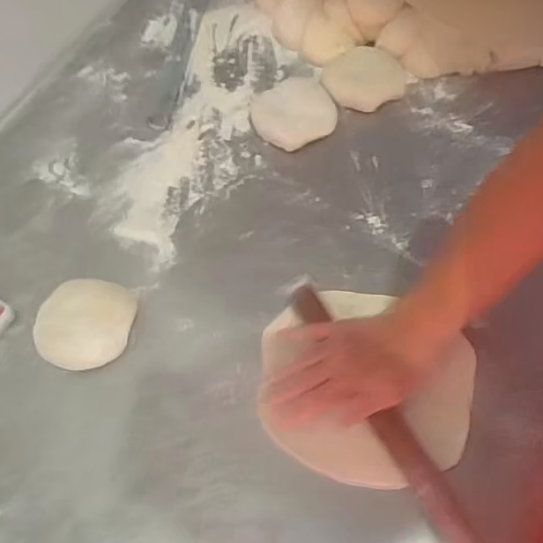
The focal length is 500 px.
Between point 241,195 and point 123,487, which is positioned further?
point 241,195

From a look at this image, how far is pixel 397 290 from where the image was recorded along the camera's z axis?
0.53 meters

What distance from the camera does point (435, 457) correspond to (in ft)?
1.42

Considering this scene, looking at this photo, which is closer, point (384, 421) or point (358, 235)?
point (384, 421)

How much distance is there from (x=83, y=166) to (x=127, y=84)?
0.473 ft

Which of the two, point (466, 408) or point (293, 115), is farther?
point (293, 115)

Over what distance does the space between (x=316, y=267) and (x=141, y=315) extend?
19.6 cm

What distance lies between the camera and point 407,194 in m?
0.60

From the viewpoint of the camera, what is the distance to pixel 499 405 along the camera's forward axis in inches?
18.12

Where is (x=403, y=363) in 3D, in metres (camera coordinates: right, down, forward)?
(0.117, 0.082, 0.422)

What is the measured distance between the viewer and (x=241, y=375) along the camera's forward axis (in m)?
0.51

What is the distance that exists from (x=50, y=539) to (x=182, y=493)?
0.410 feet

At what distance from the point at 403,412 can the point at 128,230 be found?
0.38 metres

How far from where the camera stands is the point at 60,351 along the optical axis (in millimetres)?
523

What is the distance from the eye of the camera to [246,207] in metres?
0.61

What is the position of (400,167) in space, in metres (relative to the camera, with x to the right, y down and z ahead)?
(0.161, -0.122, 0.618)

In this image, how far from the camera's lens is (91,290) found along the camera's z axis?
55.3 cm

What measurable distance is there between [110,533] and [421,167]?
51.8 centimetres

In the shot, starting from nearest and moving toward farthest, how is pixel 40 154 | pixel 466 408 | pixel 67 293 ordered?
1. pixel 466 408
2. pixel 67 293
3. pixel 40 154

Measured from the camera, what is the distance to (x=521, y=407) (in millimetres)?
460

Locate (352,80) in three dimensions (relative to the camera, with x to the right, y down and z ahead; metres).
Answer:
(0.131, -0.287, 0.813)

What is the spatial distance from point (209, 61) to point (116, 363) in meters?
0.44

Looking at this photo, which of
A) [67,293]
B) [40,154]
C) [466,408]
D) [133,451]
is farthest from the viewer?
[40,154]
